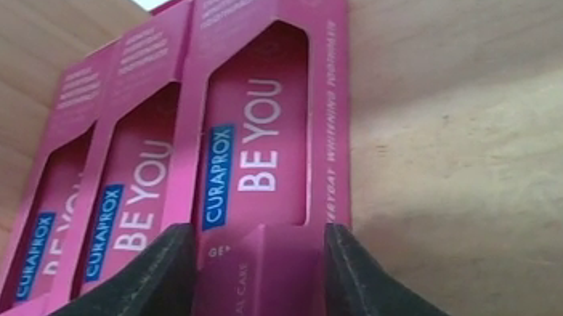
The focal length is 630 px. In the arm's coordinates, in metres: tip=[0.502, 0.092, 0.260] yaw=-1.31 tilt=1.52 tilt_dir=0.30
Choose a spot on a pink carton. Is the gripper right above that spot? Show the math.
Pink carton: at (263, 145)
Spot straight below the gripper: (257, 239)
Gap right in the picture ~ 0.000 m
Gap up in the picture ~ 0.029 m
Picture right, in the arm's axes = (cos(yaw), sin(yaw)) = (cos(-1.31), sin(-1.31)) = (0.258, -0.966)
Picture up, in the arm's axes = (-sin(yaw), cos(yaw)) = (0.966, 0.258)
Move = gap right * picture right + gap up * picture up = 0.000 * (0.258, -0.966) + 0.029 * (0.966, 0.258) = (0.028, 0.007) m
Goal = tip + move = (0.502, 0.092) + (0.028, 0.007) = (0.530, 0.099) m
Distance to move = sqrt(0.028**2 + 0.007**2) = 0.029 m
Lined up (within 0.02 m)? 0.029 >= 0.02, so no
